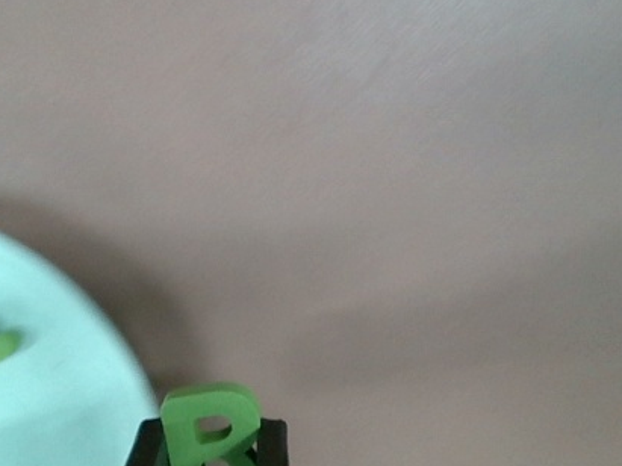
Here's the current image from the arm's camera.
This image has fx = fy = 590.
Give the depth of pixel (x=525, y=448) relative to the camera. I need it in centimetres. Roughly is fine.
I'd estimate 23 cm.
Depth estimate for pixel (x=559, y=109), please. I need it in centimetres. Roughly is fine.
Depth: 21 cm.
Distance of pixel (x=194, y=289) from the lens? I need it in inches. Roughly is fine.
Somewhere near 8 in.
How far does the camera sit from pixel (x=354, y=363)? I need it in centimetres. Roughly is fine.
Roughly 22 cm.
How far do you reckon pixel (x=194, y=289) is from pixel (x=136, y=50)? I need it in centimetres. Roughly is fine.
Best guess: 9 cm.
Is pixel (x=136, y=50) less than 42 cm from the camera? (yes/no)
Yes.
